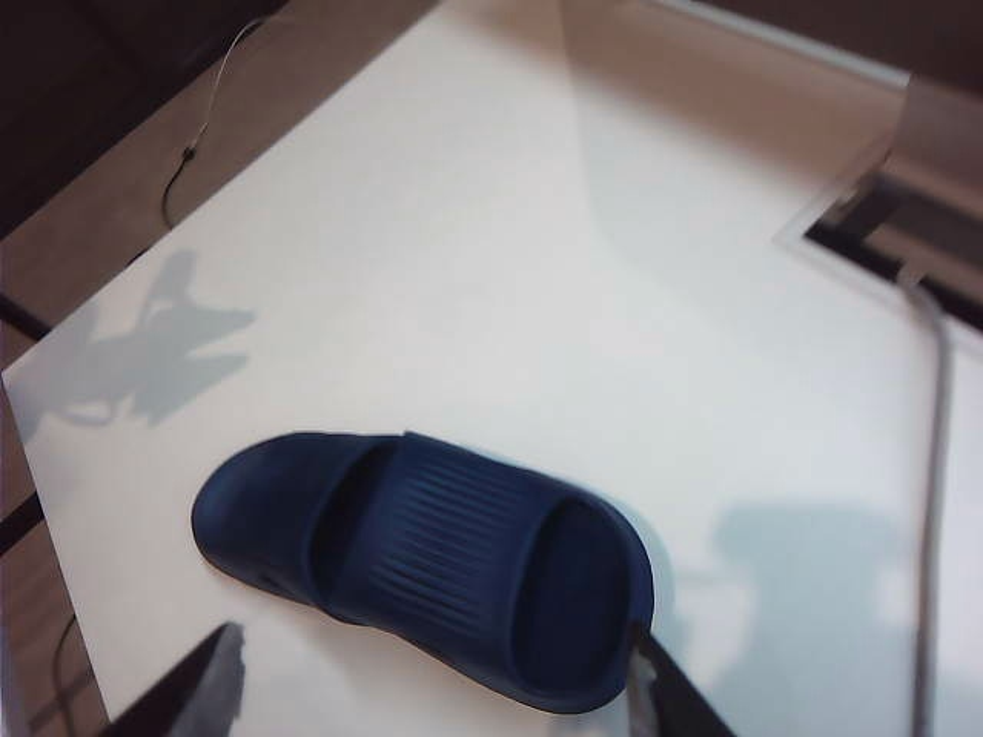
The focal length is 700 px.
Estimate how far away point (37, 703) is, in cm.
50.9
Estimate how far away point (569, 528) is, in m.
0.359
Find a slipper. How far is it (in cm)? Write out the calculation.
Pixel: (441, 545)
Edges: (392, 632), (470, 452)
Apparent size = sqrt((470 - 392)^2 + (632 - 452)^2) = 196 px
True size: about 9.9 cm
Depth = focal length * true size / apparent size = 700 * 9.9 / 196 = 35.4 cm
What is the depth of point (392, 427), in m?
0.520
